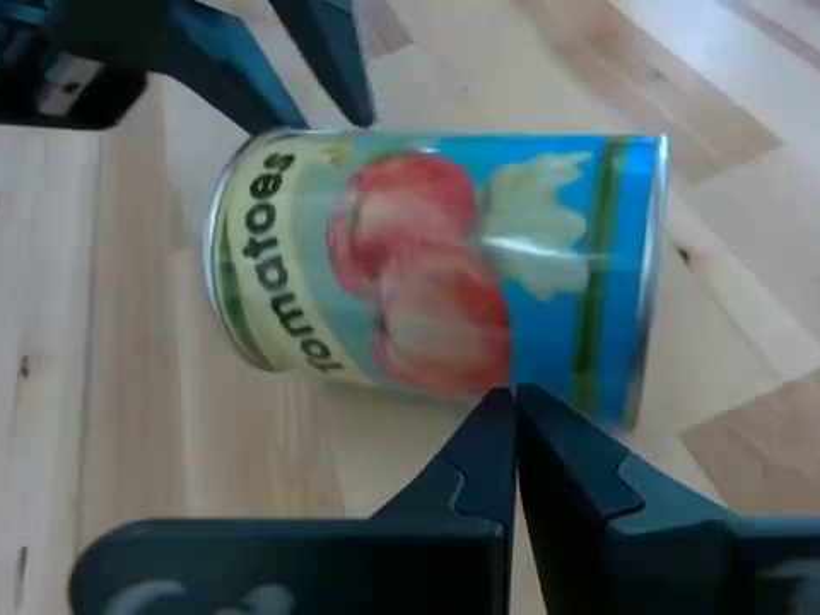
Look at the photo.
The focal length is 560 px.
Operator: Give your best guess for how wide the small can located at (x=429, y=262) is. In cm, please. No need to be exact. Format: JSON
Robot: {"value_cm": 6}
